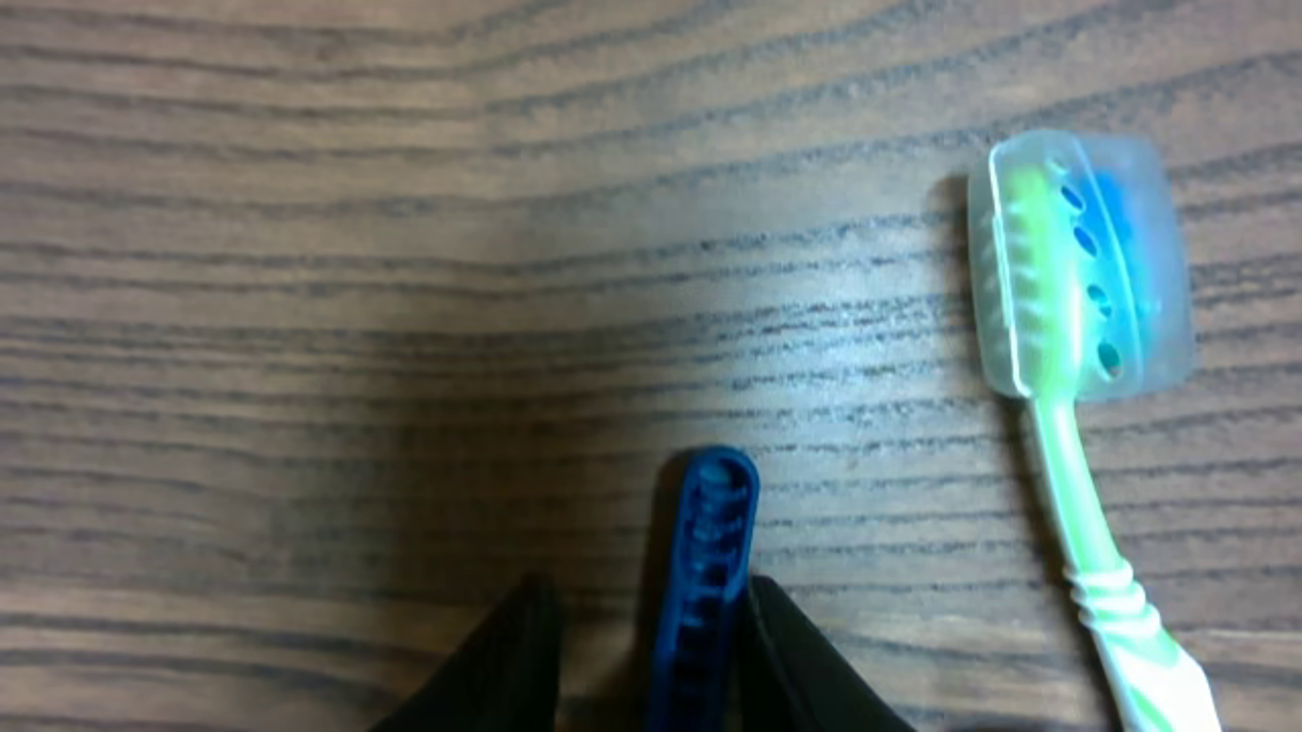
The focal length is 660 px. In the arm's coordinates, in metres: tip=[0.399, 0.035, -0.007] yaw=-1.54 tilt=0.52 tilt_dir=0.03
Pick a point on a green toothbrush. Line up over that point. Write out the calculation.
Green toothbrush: at (1079, 245)
Going straight down, the gripper lands at: (647, 602)
Gap right in the image ≈ 0.055 m
Gap up in the image ≈ 0.048 m
Image right, in the arm's axes = (cos(yaw), sin(yaw)) = (cos(-1.54), sin(-1.54)) = (0.031, -1.000)
Image up, in the arm's axes = (-sin(yaw), cos(yaw)) = (1.000, 0.031)
Move = gap right * image right + gap up * image up = 0.055 * (0.031, -1.000) + 0.048 * (1.000, 0.031) = (0.050, -0.054) m
Goal = tip + move = (0.399, 0.035) + (0.050, -0.054) = (0.449, -0.019) m
Distance to move = sqrt(0.050^2 + (-0.054)^2) = 0.074 m
Lined up already (within 0.02 m)? 0.074 >= 0.02, so no
